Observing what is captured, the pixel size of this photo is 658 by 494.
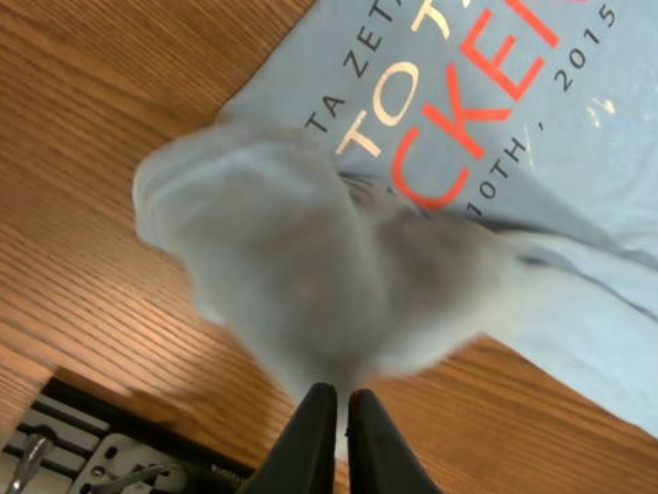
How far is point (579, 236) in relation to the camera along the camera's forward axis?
13.30 inches

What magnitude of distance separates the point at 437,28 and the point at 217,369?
0.927ft

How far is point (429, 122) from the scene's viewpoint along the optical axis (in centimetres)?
30.0

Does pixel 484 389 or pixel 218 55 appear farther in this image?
pixel 484 389

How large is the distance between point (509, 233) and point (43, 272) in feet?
1.07

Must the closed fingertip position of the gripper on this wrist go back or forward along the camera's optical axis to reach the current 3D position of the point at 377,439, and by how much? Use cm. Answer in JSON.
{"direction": "back", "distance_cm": 2.7}

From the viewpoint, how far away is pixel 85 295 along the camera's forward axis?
306 millimetres

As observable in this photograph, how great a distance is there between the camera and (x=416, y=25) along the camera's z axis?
0.28m

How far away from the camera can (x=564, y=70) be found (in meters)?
0.30

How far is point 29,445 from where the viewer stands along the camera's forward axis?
306 millimetres

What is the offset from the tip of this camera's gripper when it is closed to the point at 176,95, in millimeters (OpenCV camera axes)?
(-97, -127, 182)

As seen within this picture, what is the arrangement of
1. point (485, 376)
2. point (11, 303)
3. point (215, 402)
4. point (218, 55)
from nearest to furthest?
point (218, 55) < point (11, 303) < point (215, 402) < point (485, 376)

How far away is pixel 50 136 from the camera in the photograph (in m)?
0.28

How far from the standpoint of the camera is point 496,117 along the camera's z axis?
304mm

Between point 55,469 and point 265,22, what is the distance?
0.33 metres

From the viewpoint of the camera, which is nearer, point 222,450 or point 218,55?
point 218,55

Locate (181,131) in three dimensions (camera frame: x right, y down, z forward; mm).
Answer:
(-92, -73, 284)

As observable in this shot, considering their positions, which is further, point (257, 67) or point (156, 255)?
point (156, 255)

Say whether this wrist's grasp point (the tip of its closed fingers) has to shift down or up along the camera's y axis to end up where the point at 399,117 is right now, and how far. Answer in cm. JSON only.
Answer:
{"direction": "up", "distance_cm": 12.1}

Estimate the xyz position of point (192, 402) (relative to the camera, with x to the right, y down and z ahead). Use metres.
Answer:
(-0.103, 0.118, 0.339)

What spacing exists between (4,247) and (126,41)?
15.3 centimetres

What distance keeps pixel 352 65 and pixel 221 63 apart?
8.2cm

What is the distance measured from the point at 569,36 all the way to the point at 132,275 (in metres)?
0.34

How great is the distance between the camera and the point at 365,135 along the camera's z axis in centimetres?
29.8

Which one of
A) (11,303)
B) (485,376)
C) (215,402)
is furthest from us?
(485,376)

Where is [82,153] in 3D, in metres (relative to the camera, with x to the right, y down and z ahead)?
(-0.152, -0.058, 0.281)

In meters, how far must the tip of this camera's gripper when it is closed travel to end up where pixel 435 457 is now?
0.34
